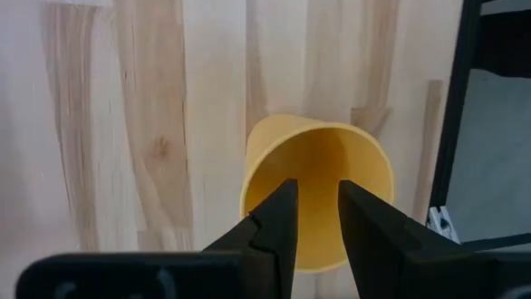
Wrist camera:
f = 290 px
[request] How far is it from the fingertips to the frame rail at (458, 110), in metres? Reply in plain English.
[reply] Straight-line range from the fingertips to the frame rail at (458, 110): 0.235 meters.
